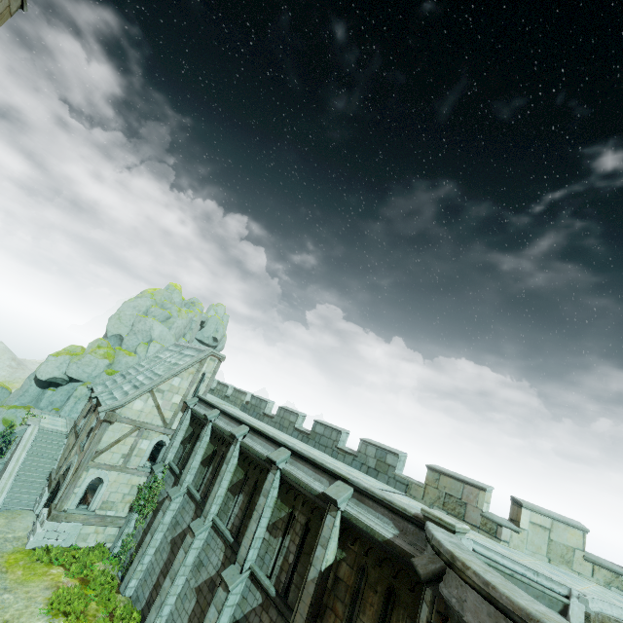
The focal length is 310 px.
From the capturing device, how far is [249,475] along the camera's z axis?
48.3ft

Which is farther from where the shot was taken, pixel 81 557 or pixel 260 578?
pixel 81 557

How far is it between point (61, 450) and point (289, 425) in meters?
18.2

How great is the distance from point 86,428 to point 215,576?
14.7 m

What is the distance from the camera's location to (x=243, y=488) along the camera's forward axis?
1466 centimetres

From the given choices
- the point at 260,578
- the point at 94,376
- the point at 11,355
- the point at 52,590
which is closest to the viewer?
the point at 260,578

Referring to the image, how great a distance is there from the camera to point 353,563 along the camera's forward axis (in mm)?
9625

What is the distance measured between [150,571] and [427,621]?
16.1 metres

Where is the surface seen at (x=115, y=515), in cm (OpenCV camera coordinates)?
(-1223, 1272, 1942)

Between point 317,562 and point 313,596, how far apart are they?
2.71ft

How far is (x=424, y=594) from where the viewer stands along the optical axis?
6777 mm

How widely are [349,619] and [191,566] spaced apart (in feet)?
29.1

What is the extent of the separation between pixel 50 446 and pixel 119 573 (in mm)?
11334

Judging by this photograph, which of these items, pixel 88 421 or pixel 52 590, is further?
pixel 88 421

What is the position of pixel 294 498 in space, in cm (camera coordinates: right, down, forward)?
(-67, 737, 1225)

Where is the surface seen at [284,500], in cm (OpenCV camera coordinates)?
(-108, 765, 1258)

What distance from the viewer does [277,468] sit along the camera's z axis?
13.1 meters

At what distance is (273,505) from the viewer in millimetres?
12852

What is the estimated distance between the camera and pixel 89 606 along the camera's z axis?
1431 cm

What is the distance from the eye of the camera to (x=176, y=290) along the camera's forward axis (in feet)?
150

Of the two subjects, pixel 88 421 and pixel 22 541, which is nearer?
pixel 22 541

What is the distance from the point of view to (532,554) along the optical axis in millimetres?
10250

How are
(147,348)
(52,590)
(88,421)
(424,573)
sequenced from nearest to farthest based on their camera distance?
(424,573) < (52,590) < (88,421) < (147,348)
